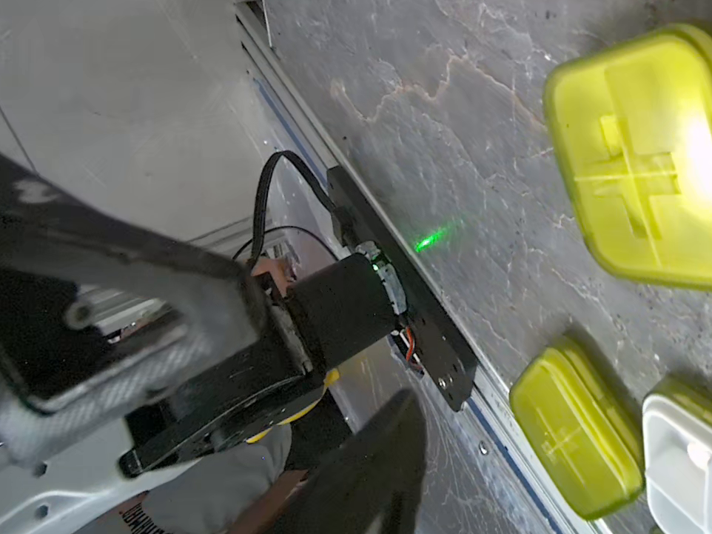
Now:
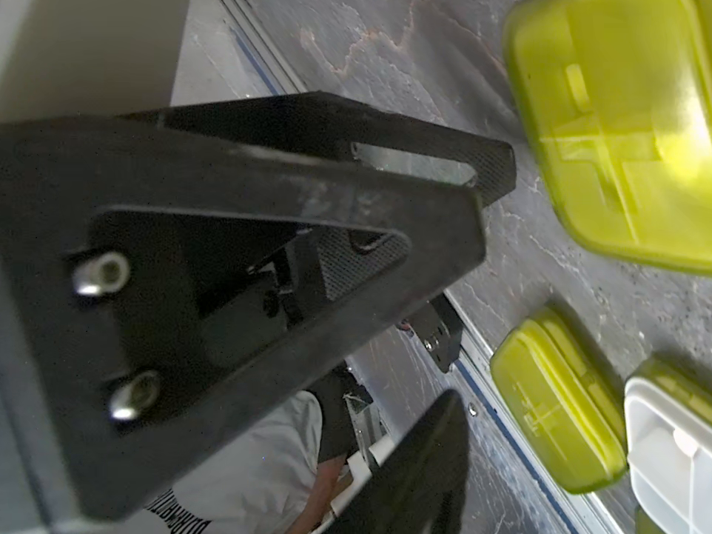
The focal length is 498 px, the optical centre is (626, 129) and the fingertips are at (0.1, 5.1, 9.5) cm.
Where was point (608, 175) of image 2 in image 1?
[635, 207]
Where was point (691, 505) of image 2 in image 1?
[706, 515]
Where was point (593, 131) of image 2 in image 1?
[623, 170]
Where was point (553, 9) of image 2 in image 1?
[592, 70]
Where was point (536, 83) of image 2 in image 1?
[573, 130]
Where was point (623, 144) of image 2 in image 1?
[649, 180]
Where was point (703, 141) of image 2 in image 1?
out of view
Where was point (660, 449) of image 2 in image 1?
[675, 465]
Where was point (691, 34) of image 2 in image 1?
[707, 92]
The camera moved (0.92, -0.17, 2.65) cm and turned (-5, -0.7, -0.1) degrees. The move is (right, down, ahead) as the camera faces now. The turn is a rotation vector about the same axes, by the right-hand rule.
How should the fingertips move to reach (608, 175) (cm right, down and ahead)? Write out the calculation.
Same point in image 1: (635, 207)
Lens distortion: small
With the camera's turn undone = (635, 207) rotated by (5, 0.7, 0.1) degrees = (641, 163)
Parallax in x = 641 - 608 = 33 px
Pixels from centre = 641 - 626 = 15 px
Depth = (focal length * move right - pixels from centre * move ahead) / parallax = (498 * 0.92 - 15 * 2.65) / 33 = (458.16 - 39.75) / 33 = 418.41 / 33 = 12.7 cm
Right of the camera = (x - centre x) * depth / focal length = (608 - 626) * 12.7 / 498 = -0.5 cm
Down from the camera = (y - centre y) * depth / focal length = (175 - 129) * 12.7 / 498 = 1.2 cm
Offset = (right, down, depth) - fingertips = (-0.5, 1.2, 12.7) - (0.1, 5.1, 9.5) = (-0.6, -3.9, 3.2) cm
Is that point where the fingertips would close? no
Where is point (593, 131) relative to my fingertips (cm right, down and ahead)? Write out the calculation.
Same point in image 1: (623, 170)
Lens distortion: small
With the camera's turn undone = (623, 170) rotated by (5, 0.7, 0.1) degrees = (629, 126)
Parallax in x = 629 - 593 = 36 px
Pixels from centre = 629 - 626 = 3 px
Depth = (focal length * move right - pixels from centre * move ahead) / parallax = (498 * 0.92 - 3 * 2.65) / 36 = (458.16 - 7.95) / 36 = 450.21 / 36 = 12.5 cm
Right of the camera = (x - centre x) * depth / focal length = (593 - 626) * 12.5 / 498 = -0.8 cm
Down from the camera = (y - centre y) * depth / focal length = (131 - 129) * 12.5 / 498 = 0.1 cm
Offset = (right, down, depth) - fingertips = (-0.8, 0.1, 12.5) - (0.1, 5.1, 9.5) = (-0.9, -5.0, 3.0) cm
Is that point where the fingertips would close? no
